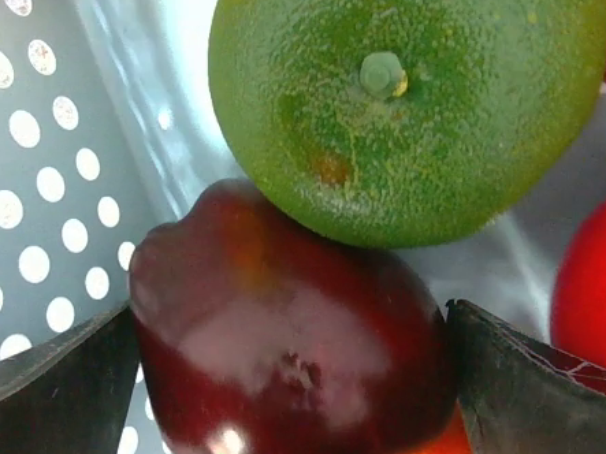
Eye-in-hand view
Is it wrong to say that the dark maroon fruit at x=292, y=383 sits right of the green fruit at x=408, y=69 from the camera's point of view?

yes

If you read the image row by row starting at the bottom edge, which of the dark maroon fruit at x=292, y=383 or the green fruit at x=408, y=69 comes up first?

the dark maroon fruit

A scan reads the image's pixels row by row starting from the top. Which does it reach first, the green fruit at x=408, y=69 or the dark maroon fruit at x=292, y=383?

the green fruit

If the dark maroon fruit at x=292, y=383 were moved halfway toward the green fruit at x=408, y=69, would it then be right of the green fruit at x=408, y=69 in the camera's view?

no

